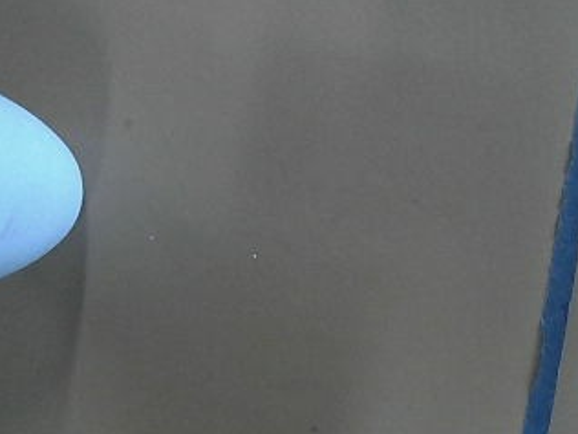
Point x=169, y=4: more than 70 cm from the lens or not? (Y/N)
N.
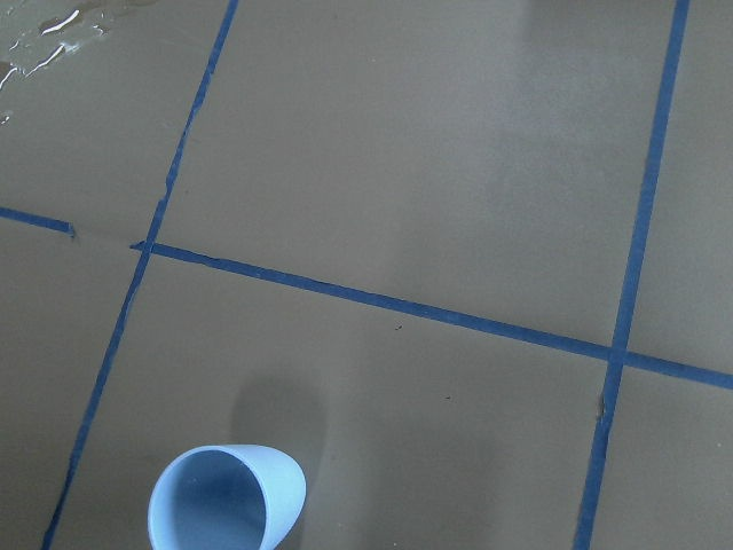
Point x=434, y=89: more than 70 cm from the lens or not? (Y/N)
N.
